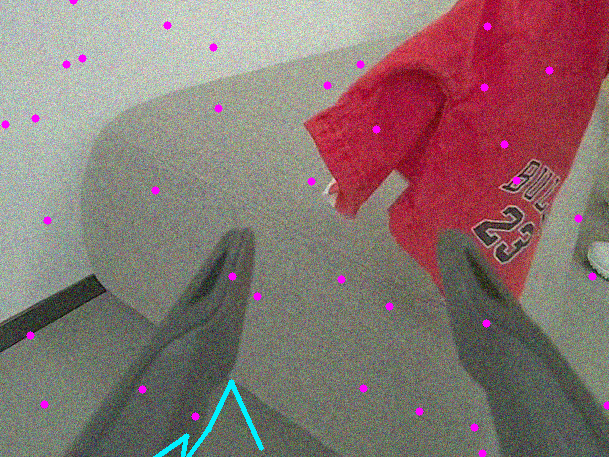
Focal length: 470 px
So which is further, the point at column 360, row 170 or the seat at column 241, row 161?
the seat at column 241, row 161
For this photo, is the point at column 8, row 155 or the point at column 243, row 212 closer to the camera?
the point at column 243, row 212
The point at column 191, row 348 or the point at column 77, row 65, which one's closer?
the point at column 191, row 348
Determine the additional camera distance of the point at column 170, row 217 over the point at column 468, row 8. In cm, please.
26.5 centimeters
